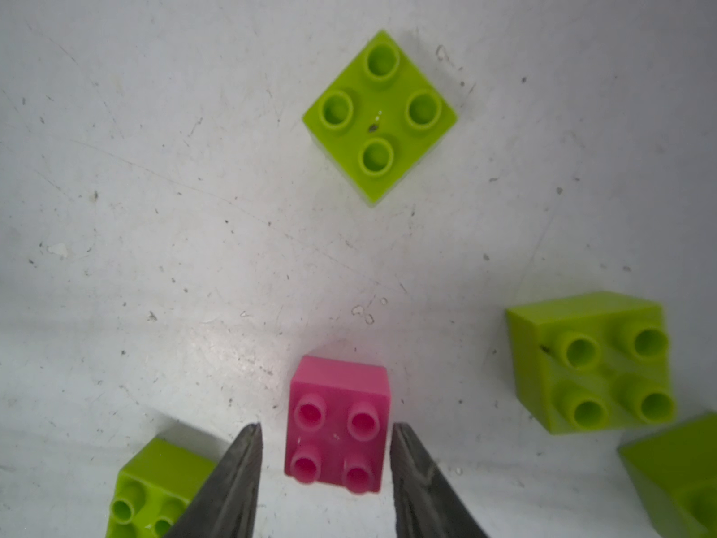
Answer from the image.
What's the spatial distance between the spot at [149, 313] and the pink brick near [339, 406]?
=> They're about 3.2 in apart.
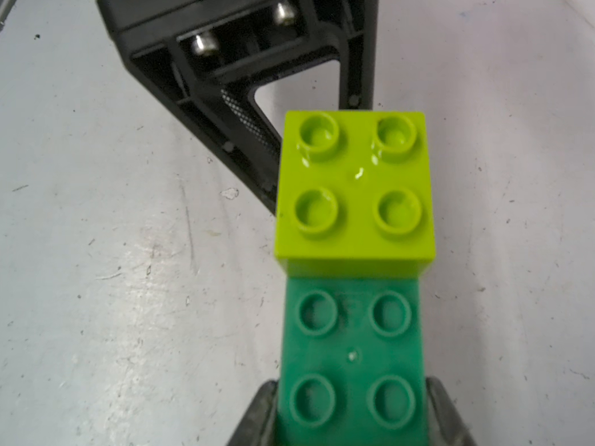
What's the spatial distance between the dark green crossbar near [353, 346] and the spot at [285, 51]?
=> They're about 2.8 in apart.
